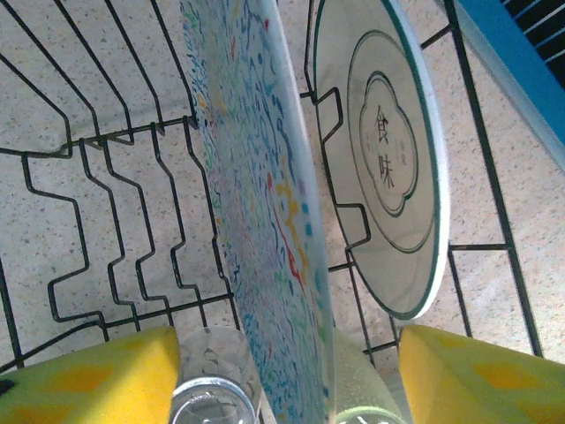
1. From the fingertips, how would one move along the gripper's axes to arrive at the multicolour patterned plate at pixel column 265, row 221, in cm?
0.9 cm left, 1.0 cm up and 5.2 cm forward
